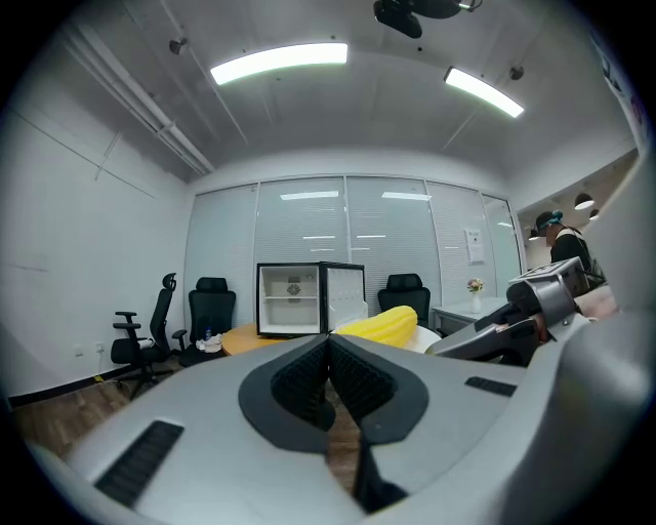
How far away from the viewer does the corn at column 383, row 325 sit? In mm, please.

about 156 mm

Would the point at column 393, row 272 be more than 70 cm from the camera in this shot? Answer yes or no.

yes

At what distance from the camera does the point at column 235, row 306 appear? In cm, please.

about 152.5 cm

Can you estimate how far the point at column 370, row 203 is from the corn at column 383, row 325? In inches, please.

about 69.7 in

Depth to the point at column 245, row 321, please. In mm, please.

about 1498 mm

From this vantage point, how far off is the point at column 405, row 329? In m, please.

about 0.160 m

